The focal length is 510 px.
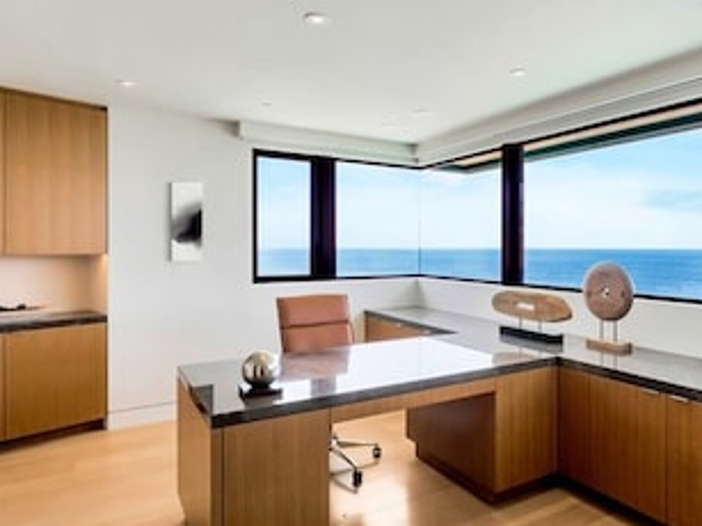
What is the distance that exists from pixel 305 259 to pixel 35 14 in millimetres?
2891

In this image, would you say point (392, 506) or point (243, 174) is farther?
point (243, 174)

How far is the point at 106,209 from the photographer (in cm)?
422

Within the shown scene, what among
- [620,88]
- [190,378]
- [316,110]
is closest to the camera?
[190,378]

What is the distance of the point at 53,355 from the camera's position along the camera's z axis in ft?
13.1

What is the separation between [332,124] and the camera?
14.5 feet

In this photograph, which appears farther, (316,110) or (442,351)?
(316,110)

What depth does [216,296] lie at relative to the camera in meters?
4.59

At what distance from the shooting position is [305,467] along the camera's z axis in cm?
213

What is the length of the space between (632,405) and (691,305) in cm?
78

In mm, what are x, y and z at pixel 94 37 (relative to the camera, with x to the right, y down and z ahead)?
(-1217, -1125, 2785)

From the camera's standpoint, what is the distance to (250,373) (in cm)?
224

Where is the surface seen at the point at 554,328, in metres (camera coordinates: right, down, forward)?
(1.50, 0.47, 3.51)

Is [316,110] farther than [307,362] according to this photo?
Yes

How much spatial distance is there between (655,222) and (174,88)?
3775 millimetres

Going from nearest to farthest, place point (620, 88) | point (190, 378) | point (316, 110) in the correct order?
point (190, 378) < point (620, 88) < point (316, 110)

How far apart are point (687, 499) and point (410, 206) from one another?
381 centimetres

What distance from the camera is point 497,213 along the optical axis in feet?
14.4

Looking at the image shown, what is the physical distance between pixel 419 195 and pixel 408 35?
2938 millimetres

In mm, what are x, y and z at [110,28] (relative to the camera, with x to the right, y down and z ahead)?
(-1090, -1120, 2651)

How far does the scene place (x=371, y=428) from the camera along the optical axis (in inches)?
159

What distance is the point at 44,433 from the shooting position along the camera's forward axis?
407cm

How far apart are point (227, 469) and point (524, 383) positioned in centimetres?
152
